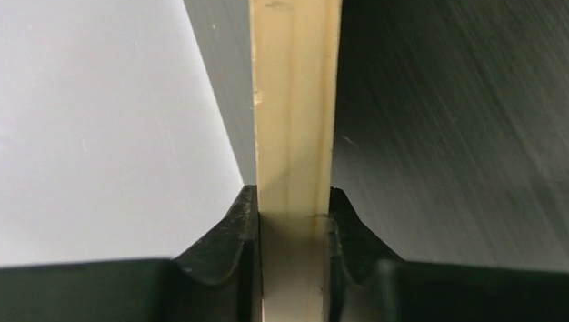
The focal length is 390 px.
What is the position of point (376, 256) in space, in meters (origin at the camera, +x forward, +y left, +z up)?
(0.087, -0.021, -0.021)

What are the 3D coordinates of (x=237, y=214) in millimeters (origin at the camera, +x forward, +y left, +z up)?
(115, 13, -15)

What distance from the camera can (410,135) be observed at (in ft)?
0.884

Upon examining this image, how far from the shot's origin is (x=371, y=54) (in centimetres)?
28.5

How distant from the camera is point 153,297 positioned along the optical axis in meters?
0.044

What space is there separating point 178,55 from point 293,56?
662mm

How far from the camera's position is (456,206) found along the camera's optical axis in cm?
24.8

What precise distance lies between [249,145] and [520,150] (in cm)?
41.5

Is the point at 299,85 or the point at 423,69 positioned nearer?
the point at 299,85

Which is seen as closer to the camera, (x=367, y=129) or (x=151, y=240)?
(x=367, y=129)

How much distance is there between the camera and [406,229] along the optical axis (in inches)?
11.74

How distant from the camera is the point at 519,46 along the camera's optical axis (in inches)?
7.32

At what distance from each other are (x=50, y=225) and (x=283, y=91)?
1.912 feet

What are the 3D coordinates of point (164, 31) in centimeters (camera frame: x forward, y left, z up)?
(71.6, 21.9, 23.7)

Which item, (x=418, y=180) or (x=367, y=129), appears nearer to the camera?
(x=418, y=180)

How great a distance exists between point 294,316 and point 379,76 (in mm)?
201

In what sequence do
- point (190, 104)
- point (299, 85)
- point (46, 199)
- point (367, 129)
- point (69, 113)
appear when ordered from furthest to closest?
point (190, 104) > point (69, 113) > point (46, 199) > point (367, 129) > point (299, 85)

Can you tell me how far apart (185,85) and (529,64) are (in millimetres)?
596

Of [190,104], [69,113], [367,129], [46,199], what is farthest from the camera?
[190,104]

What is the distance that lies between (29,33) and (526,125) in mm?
729

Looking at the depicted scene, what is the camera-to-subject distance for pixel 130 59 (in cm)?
68.2

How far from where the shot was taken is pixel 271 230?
0.120 meters

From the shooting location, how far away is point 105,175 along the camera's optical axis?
613 mm
